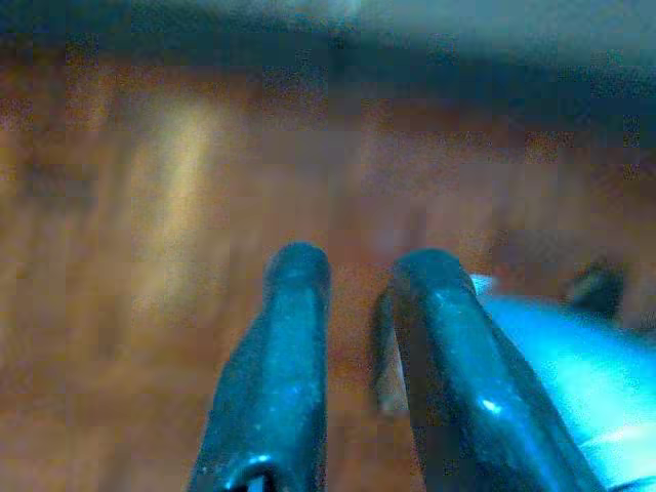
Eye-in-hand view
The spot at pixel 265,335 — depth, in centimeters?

It's 6.3 cm away.

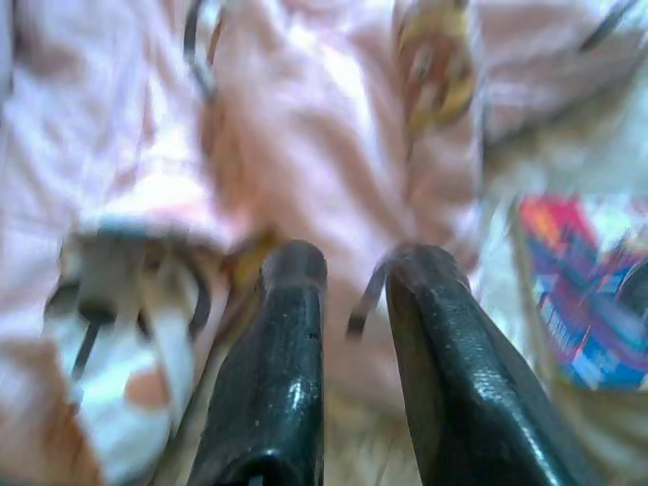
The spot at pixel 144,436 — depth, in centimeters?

It's 22.1 cm away.

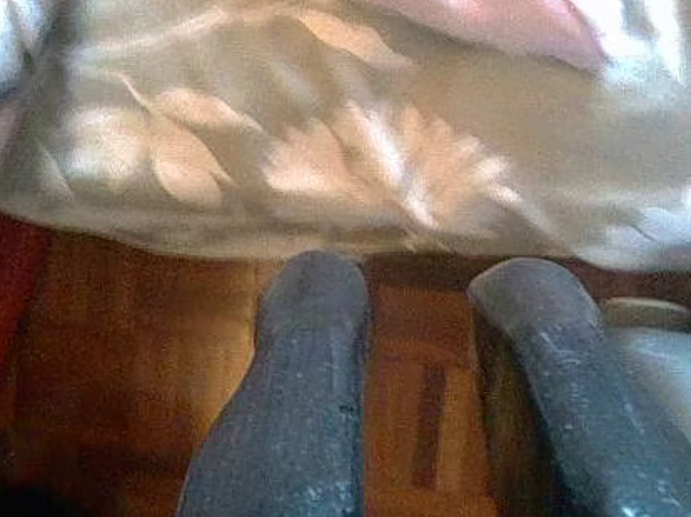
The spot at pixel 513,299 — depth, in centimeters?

It's 8.3 cm away.

